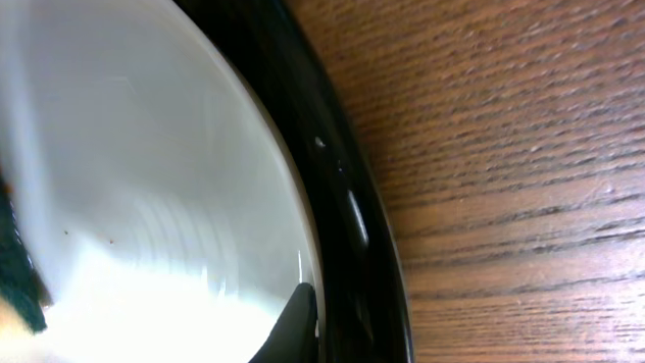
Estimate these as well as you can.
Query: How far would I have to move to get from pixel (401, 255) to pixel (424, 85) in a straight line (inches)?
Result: 1.8 in
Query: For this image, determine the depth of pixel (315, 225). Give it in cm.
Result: 8.9 cm
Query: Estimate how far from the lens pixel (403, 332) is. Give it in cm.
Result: 9.1 cm
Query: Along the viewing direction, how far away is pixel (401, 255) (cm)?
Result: 9.3 cm
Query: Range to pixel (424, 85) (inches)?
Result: 3.1 in
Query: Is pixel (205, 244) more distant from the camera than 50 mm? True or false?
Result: true
